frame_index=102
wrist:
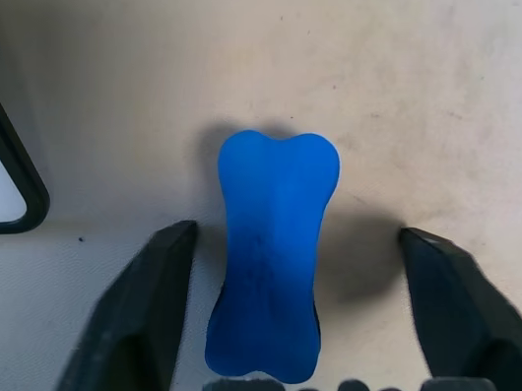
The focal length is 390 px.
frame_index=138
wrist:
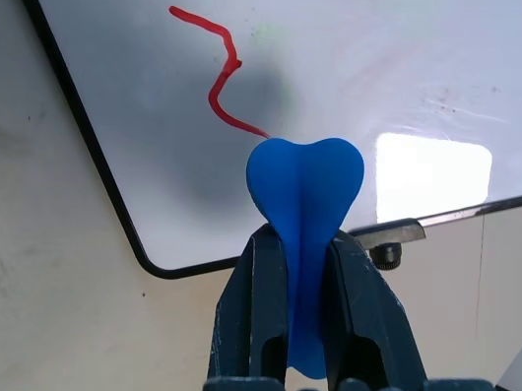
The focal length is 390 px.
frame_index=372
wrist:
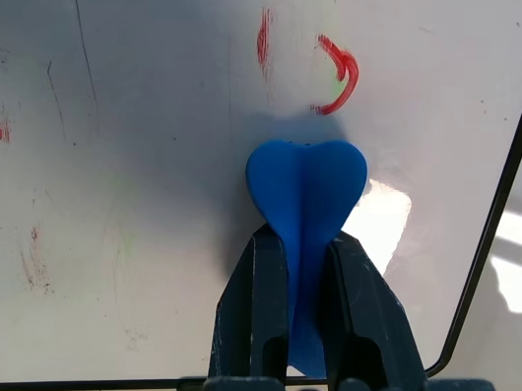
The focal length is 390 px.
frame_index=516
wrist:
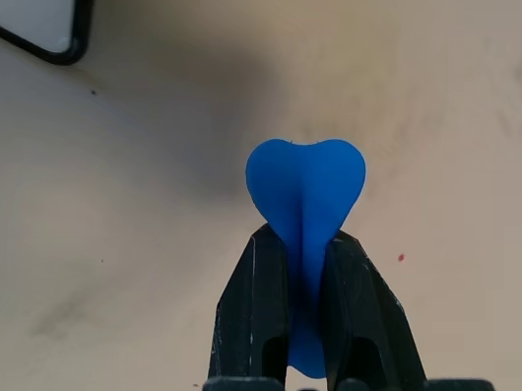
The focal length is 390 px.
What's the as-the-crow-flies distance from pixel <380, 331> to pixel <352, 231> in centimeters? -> Around 10.8 centimetres
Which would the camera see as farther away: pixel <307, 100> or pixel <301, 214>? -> Pixel <307, 100>
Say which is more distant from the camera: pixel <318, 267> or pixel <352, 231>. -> Pixel <352, 231>
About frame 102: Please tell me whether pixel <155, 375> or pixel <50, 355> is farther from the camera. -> Pixel <50, 355>
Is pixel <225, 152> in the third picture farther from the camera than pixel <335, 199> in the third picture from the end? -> Yes
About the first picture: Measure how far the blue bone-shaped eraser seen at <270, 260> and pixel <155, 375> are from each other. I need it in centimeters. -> Around 4.3 centimetres
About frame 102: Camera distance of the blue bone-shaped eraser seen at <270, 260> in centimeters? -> Around 11.2 centimetres
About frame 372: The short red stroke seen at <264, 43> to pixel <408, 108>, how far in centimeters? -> Around 5.4 centimetres
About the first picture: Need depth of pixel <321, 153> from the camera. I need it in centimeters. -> Around 11.0 centimetres
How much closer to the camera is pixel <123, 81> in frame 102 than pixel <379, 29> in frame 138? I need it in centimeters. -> 2.7 centimetres
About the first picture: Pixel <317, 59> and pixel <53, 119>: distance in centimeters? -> Around 8.5 centimetres
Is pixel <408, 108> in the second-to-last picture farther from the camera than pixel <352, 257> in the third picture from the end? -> Yes
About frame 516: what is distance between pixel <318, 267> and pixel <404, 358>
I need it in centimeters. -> Around 3.6 centimetres
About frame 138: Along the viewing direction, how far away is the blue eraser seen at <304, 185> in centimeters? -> Around 10.8 centimetres
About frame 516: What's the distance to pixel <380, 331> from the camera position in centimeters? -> Around 7.7 centimetres
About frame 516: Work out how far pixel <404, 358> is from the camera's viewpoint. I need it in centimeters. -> Around 7.4 centimetres
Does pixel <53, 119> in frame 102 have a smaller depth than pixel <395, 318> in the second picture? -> No
